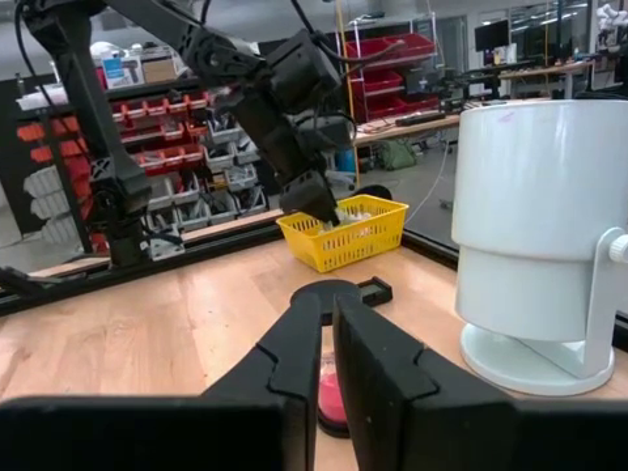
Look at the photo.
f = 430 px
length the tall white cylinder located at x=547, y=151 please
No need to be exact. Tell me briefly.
That's around 15 cm.
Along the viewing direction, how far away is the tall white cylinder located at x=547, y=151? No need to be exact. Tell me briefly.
Its depth is about 25 cm.
